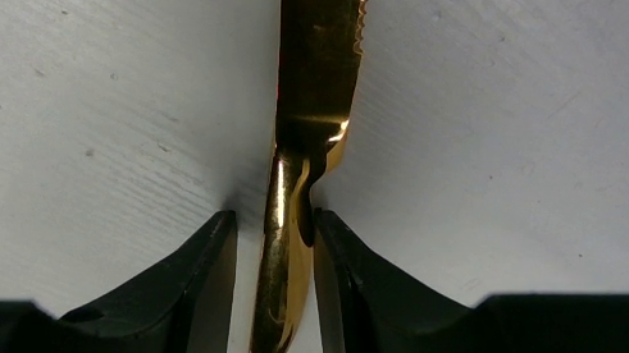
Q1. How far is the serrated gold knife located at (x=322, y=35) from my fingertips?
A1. 62 millimetres

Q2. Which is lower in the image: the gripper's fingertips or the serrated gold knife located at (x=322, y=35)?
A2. the gripper's fingertips

